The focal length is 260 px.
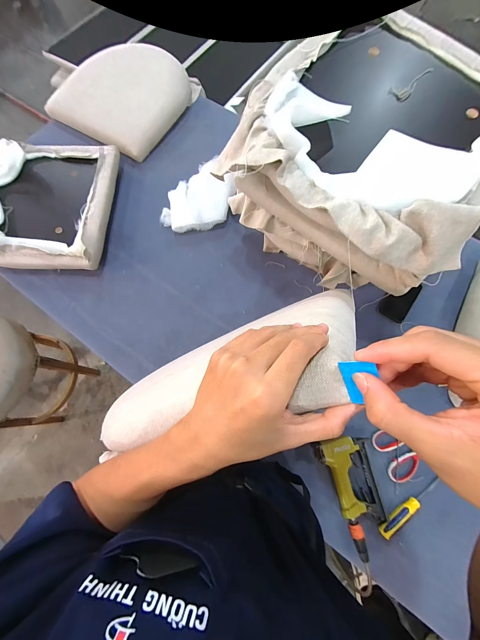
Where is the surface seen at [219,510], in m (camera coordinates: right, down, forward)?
(-0.024, 0.222, 0.299)

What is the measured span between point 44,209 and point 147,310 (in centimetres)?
47.7

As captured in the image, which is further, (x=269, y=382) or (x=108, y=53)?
(x=108, y=53)

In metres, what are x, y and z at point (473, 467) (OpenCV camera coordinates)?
(0.126, 0.080, 0.139)

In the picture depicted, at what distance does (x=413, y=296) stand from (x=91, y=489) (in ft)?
2.833

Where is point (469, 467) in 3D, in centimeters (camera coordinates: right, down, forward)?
(12.5, 8.1, 14.0)

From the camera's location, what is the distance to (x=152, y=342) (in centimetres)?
73.9

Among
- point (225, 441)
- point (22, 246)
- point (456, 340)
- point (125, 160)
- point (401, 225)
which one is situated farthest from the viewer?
point (125, 160)

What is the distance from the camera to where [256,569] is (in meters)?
0.218

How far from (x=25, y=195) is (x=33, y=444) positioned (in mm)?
1284

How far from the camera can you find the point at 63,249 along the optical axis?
733mm

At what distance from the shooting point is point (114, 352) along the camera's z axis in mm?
727

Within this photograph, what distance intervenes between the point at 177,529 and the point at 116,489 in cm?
8.1

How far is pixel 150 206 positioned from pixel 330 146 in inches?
24.80

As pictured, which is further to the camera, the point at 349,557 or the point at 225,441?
the point at 349,557

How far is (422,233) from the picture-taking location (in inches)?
15.93

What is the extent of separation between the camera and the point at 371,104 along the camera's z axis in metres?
0.474

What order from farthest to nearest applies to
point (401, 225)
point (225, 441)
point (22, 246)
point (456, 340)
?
point (22, 246) > point (401, 225) > point (225, 441) > point (456, 340)

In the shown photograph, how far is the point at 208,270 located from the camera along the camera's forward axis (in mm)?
810

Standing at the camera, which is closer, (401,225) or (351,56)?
(401,225)

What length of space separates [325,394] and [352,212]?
0.312m

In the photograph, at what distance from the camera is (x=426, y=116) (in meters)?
0.466

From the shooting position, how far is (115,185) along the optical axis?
875 millimetres
